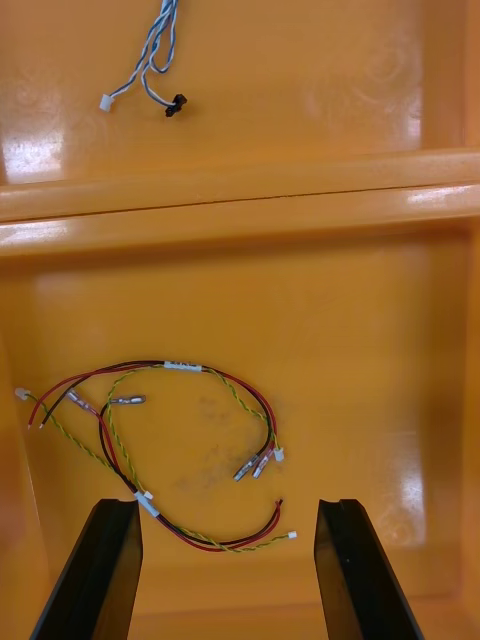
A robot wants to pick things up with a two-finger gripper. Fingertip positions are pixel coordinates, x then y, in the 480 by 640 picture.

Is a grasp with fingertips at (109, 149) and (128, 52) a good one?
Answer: No

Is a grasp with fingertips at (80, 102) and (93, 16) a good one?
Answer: No

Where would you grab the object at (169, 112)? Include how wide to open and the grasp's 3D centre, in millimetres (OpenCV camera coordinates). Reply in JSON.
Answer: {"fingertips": [[169, 149], [179, 66]], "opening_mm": 45, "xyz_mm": [-33, -120, 224]}

